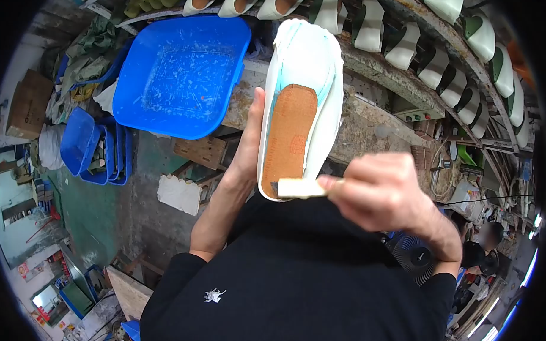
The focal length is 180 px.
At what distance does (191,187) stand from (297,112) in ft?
3.28

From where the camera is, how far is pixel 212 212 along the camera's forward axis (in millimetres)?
306

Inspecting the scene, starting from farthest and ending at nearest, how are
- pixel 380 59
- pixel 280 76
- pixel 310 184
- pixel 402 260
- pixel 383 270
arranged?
pixel 402 260 → pixel 380 59 → pixel 383 270 → pixel 310 184 → pixel 280 76

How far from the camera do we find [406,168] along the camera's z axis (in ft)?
0.51

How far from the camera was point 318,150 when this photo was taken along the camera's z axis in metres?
0.22

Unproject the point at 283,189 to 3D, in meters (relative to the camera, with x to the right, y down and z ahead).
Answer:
(0.012, 0.022, 0.212)

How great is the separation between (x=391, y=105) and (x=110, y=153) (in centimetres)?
197.3

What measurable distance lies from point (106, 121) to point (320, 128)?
206.5 centimetres

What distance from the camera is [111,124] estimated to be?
3.980 feet

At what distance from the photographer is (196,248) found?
34.4cm

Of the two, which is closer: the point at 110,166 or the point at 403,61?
the point at 403,61

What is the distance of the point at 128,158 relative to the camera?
4.395 feet

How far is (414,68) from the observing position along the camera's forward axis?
1.283 feet

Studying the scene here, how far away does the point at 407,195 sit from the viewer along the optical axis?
15.0cm

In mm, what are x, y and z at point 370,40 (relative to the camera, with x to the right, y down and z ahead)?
(260, -343, 338)

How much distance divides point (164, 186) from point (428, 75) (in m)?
1.44

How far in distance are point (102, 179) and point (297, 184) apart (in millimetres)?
1696

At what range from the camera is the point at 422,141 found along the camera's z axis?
0.74 m

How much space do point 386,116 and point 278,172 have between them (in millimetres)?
780

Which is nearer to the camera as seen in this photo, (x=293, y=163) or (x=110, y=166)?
(x=293, y=163)

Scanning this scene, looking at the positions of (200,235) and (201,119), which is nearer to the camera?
(200,235)

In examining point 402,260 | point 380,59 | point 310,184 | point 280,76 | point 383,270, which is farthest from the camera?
point 402,260

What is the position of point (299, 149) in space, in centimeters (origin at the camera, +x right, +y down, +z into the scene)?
(3.2, -2.6, 22.0)
